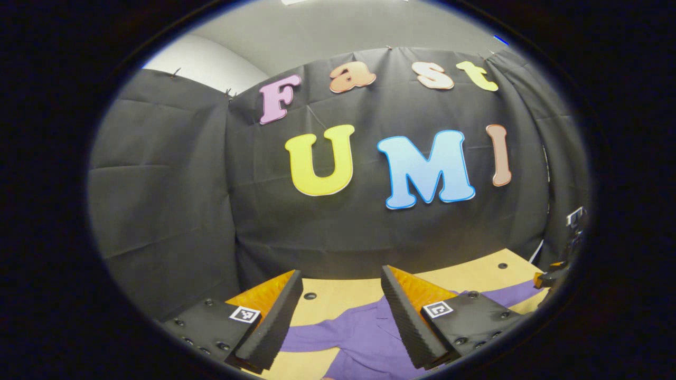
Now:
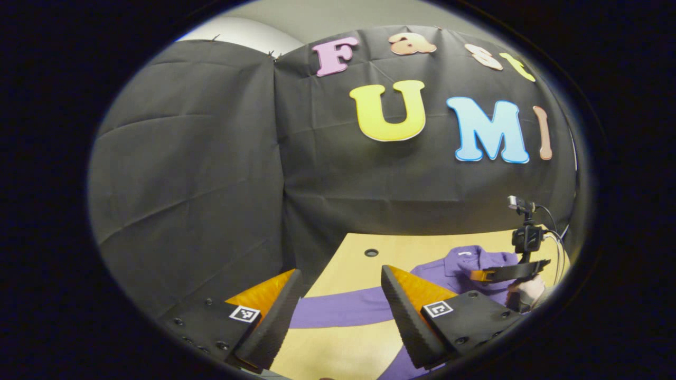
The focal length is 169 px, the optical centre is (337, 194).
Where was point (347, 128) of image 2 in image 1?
[283, 182]
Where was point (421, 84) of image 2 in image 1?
[351, 129]
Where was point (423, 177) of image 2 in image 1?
[354, 227]
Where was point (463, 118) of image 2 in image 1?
[394, 162]
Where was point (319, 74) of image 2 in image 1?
[261, 121]
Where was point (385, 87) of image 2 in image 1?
[317, 136]
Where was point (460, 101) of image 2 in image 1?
[392, 142]
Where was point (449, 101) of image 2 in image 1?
[380, 144]
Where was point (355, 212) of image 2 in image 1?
[296, 261]
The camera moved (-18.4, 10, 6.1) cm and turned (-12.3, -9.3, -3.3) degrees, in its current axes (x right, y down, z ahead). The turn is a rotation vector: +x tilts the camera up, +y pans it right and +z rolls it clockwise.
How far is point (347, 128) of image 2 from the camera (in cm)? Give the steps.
Match in image 1: (283, 182)
Lens distortion: too large to triangulate
Depth ≈ 76.0 cm
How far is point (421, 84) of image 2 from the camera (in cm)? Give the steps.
Match in image 1: (351, 129)
Lens distortion: too large to triangulate
Depth ≈ 54.0 cm
